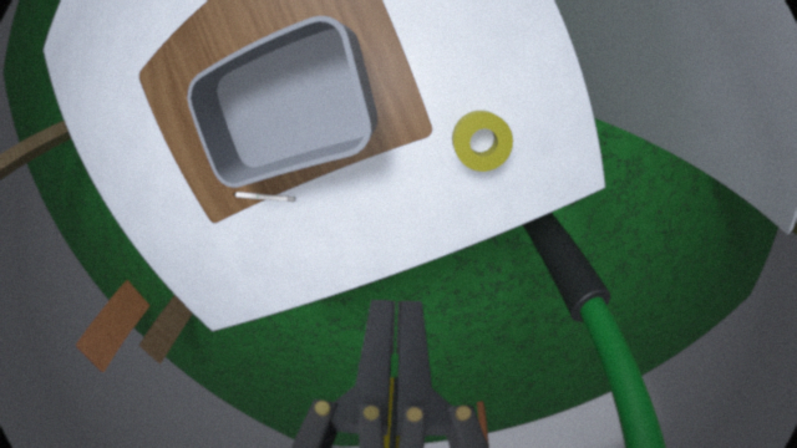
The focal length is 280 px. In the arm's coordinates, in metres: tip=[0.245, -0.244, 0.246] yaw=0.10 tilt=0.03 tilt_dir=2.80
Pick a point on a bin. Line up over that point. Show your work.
Bin: pixel (284, 102)
Going straight down, the gripper lands at: (407, 152)
Gap right in the picture ~ -0.146 m
Gap up in the picture ~ 0.063 m
Picture right, in the arm's axes = (cos(yaw), sin(yaw)) = (cos(0.10), sin(0.10)) = (0.995, 0.100)
Picture up, in the arm's axes = (-sin(yaw), cos(yaw)) = (-0.100, 0.995)
Move = gap right * picture right + gap up * picture up = -0.146 * (0.995, 0.100) + 0.063 * (-0.100, 0.995) = (-0.152, 0.048) m
New position = tip + move = (0.245, -0.244) + (-0.152, 0.048) = (0.093, -0.196) m
Distance to move = sqrt((-0.152)**2 + 0.048**2) = 0.159 m
Lined up before moving (within 0.02 m)? 0.159 >= 0.02, so no
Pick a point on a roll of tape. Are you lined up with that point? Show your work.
Roll of tape: pixel (493, 151)
Going straight down, the gripper lands at: (407, 152)
Gap right in the picture ~ 0.097 m
Gap up in the picture ~ 0.014 m
Picture right, in the arm's axes = (cos(yaw), sin(yaw)) = (cos(0.10), sin(0.10)) = (0.995, 0.100)
Picture up, in the arm's axes = (-sin(yaw), cos(yaw)) = (-0.100, 0.995)
Move = gap right * picture right + gap up * picture up = 0.097 * (0.995, 0.100) + 0.014 * (-0.100, 0.995) = (0.095, 0.024) m
New position = tip + move = (0.245, -0.244) + (0.095, 0.024) = (0.340, -0.220) m
Distance to move = sqrt(0.095**2 + 0.024**2) = 0.098 m
Lined up (within 0.02 m)? 0.098 >= 0.02, so no
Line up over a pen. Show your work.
Pen: pixel (265, 197)
Going straight down, the gripper lands at: (407, 152)
Gap right in the picture ~ -0.190 m
Gap up in the picture ~ -0.061 m
Picture right, in the arm's axes = (cos(yaw), sin(yaw)) = (cos(0.10), sin(0.10)) = (0.995, 0.100)
Picture up, in the arm's axes = (-sin(yaw), cos(yaw)) = (-0.100, 0.995)
Move = gap right * picture right + gap up * picture up = -0.190 * (0.995, 0.100) + (-0.061) * (-0.100, 0.995) = (-0.183, -0.080) m
New position = tip + move = (0.245, -0.244) + (-0.183, -0.080) = (0.062, -0.324) m
Distance to move = sqrt((-0.183)**2 + (-0.080)**2) = 0.200 m
Lined up before moving (within 0.02 m)? 0.200 >= 0.02, so no
